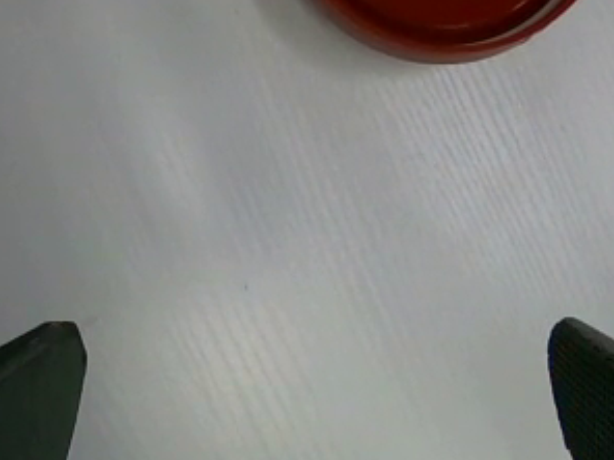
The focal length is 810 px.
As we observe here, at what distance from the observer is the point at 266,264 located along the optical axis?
30.3cm

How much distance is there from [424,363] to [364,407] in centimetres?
3.0

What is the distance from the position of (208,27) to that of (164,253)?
8.2cm

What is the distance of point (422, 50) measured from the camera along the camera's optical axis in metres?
0.28

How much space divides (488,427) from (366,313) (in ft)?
0.24

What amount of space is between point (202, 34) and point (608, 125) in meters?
0.17

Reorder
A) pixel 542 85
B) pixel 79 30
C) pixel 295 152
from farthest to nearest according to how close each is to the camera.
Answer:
pixel 542 85, pixel 295 152, pixel 79 30

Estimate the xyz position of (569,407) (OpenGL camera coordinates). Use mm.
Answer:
(45, -30, -139)

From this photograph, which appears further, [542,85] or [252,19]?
[542,85]

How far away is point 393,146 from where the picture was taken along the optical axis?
31.0 cm

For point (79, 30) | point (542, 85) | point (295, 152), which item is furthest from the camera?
point (542, 85)

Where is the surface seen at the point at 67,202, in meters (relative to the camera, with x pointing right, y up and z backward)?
(-0.084, 0.010, -0.283)

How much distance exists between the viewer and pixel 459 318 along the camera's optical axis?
32.5 cm

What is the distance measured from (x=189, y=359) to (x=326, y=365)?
0.05 m

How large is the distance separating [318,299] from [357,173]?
1.98 inches

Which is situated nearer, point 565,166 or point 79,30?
point 79,30

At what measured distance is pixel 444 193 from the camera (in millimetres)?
318

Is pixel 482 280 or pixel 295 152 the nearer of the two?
pixel 295 152

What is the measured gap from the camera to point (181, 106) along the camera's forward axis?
11.39 inches

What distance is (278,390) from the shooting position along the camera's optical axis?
310 mm

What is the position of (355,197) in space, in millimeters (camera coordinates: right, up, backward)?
(18, 12, -309)

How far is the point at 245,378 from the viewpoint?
12.04 inches

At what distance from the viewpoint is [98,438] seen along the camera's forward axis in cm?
29.5
